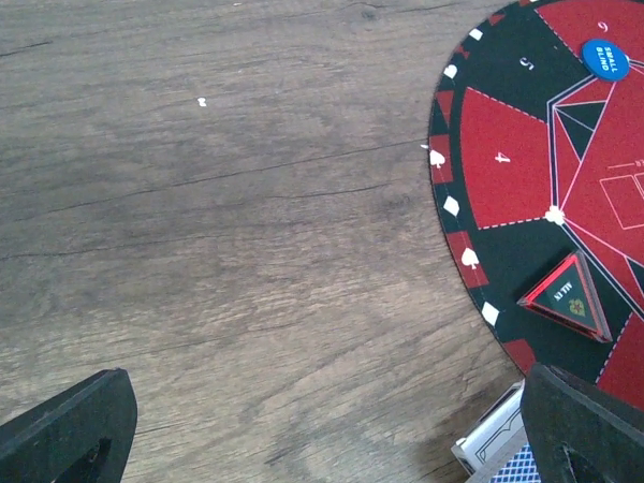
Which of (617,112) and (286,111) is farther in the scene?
(617,112)

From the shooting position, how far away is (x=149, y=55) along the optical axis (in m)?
0.330

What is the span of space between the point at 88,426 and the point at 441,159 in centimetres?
30.9

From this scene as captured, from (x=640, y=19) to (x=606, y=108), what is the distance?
142 mm

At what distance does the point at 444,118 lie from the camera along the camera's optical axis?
1.146 ft

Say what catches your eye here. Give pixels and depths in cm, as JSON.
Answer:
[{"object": "triangular marker", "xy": [566, 296], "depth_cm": 30.2}]

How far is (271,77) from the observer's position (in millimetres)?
340

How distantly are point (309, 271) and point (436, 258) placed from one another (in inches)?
3.68

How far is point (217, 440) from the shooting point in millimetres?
244

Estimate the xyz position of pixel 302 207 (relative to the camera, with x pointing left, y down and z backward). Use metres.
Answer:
(0.014, -0.024, -0.304)

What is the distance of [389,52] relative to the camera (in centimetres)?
36.9

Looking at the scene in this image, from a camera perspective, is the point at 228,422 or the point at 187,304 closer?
the point at 228,422

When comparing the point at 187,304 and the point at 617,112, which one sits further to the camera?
the point at 617,112

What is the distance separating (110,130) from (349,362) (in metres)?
0.235

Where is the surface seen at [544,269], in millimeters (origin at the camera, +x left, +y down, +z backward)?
(-168, 21, -313)

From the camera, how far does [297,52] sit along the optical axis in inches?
13.93

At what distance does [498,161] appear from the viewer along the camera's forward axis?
0.342 meters

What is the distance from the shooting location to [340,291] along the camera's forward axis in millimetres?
286
